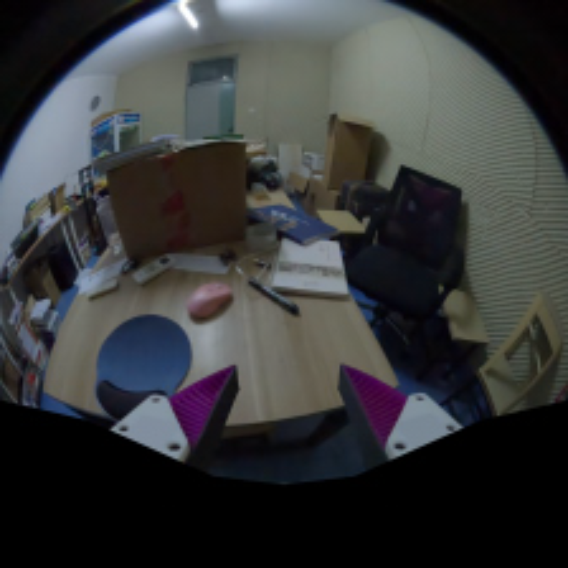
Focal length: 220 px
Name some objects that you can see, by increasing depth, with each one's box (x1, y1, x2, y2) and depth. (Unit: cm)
- blue round mouse pad: [96, 314, 193, 396], 35.2 cm
- pink computer mouse: [188, 281, 233, 320], 44.2 cm
- black pen: [248, 276, 299, 314], 48.4 cm
- white remote control: [86, 279, 119, 299], 48.7 cm
- white remote control: [132, 256, 175, 284], 54.5 cm
- brown cardboard box: [106, 142, 246, 259], 55.4 cm
- white book: [271, 238, 350, 297], 56.4 cm
- black office chair: [345, 165, 464, 347], 120.7 cm
- brown cardboard box: [325, 114, 373, 190], 172.2 cm
- brown cardboard box: [289, 172, 340, 216], 248.8 cm

